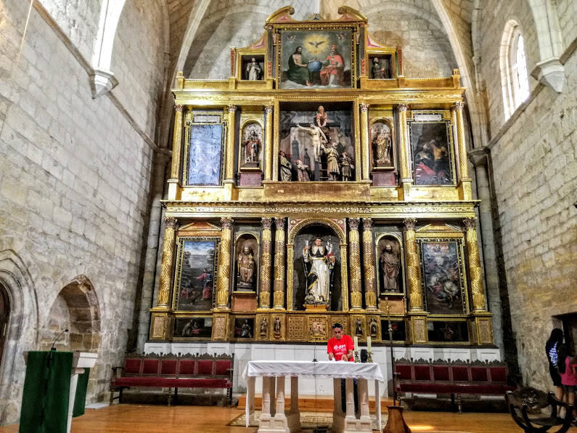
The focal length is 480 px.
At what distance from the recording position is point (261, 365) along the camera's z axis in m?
6.75

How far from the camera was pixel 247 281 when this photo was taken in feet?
41.9

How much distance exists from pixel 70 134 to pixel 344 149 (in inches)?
299

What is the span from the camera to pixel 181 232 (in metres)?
13.1

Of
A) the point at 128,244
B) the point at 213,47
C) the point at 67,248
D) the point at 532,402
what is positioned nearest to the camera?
the point at 532,402

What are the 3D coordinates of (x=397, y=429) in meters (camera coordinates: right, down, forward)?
(1.41, 2.74, 6.17)

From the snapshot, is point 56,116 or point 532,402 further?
point 56,116

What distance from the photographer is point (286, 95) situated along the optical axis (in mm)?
14000

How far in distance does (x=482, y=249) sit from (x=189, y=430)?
386 inches

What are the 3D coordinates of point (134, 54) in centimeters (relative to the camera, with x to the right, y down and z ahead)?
(-420, -442, 1302)

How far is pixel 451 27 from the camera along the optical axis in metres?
14.6

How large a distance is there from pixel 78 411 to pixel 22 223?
3424 millimetres

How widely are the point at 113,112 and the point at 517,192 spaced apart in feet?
32.9

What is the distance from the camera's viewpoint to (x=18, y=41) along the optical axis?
25.8ft

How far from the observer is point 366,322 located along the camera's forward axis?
1195 centimetres

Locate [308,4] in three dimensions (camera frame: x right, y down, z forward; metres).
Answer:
(0.69, -7.17, 16.19)

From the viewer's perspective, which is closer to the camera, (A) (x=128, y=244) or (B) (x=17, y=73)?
(B) (x=17, y=73)

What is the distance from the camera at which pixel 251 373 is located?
6742 millimetres

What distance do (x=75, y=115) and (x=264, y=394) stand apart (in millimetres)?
6735

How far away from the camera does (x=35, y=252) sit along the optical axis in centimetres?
830

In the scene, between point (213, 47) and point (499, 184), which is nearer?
point (499, 184)

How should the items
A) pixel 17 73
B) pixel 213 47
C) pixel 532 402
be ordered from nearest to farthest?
pixel 532 402 < pixel 17 73 < pixel 213 47

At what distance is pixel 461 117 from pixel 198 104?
757cm
